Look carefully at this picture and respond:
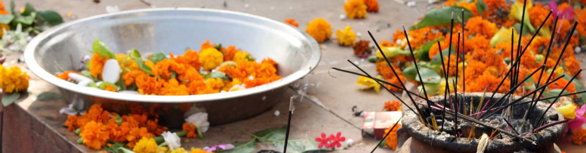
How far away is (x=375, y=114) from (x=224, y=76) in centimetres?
66

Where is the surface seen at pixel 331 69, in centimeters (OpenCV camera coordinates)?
(20, -4, 267)

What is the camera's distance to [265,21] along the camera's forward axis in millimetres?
2596

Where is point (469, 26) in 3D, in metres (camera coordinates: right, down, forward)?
(0.81, -0.23, 2.35)

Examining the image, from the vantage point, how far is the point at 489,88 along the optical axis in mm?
1732

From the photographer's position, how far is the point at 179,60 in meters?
2.18

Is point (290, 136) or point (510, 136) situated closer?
point (510, 136)

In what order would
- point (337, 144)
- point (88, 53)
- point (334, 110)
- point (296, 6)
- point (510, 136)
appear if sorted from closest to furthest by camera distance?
point (510, 136) → point (337, 144) → point (334, 110) → point (88, 53) → point (296, 6)

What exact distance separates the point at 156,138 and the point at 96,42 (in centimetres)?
54

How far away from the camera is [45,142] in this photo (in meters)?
1.94

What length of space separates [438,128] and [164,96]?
3.19ft

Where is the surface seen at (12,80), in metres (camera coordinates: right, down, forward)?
(-1.15, 0.01, 2.08)

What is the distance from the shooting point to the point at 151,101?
67.5 inches

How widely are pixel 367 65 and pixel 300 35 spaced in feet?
1.42

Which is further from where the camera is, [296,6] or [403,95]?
[296,6]

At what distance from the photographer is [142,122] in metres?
1.81

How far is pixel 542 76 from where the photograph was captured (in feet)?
6.40

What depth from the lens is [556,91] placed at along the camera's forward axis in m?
1.73

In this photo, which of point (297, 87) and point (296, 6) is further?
point (296, 6)

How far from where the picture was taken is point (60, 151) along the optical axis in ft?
6.17

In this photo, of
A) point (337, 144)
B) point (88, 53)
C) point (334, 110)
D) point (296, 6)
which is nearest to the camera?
point (337, 144)

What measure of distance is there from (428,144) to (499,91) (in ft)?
2.81

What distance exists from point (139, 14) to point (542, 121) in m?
2.08
